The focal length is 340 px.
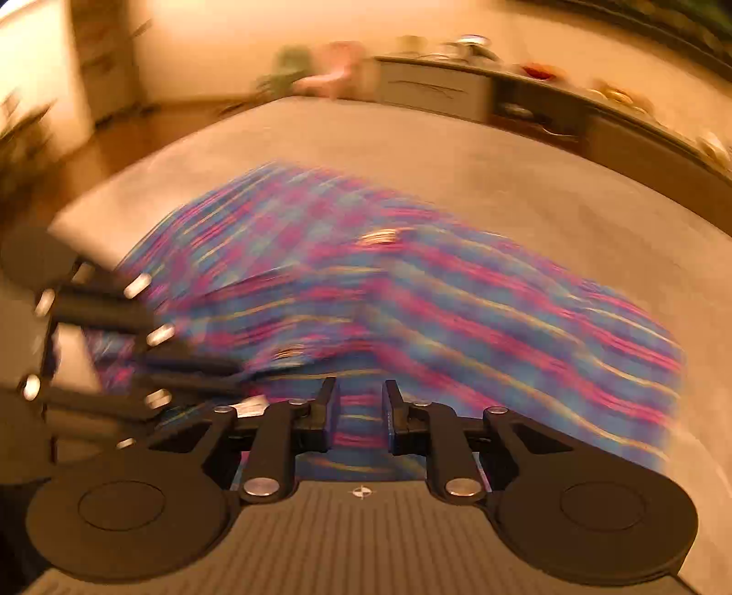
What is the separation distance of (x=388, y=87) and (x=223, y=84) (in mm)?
2023

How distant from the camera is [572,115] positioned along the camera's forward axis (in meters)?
1.24

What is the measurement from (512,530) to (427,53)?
2.25 metres

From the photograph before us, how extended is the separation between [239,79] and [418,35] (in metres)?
1.77

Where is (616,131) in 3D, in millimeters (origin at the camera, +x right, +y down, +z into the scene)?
(1083, -778, 1027)

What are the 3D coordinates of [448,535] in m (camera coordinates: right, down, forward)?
(0.015, 0.040, 0.051)

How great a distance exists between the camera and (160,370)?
0.17 m

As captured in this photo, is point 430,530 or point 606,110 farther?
point 606,110

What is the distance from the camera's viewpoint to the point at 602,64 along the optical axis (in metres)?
1.07

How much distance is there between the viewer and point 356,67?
190.1 centimetres

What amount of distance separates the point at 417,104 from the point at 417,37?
558mm

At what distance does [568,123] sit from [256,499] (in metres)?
1.86

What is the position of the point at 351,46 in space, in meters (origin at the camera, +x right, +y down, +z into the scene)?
(-0.102, -1.785, 1.802)

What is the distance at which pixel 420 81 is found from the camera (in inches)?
56.91

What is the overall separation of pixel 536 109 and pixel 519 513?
1853 millimetres

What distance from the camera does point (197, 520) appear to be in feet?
0.16

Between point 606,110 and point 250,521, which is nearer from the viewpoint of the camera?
point 250,521

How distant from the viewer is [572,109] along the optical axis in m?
1.22

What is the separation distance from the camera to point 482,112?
138.7 cm

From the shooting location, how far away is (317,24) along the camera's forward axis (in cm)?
176.7
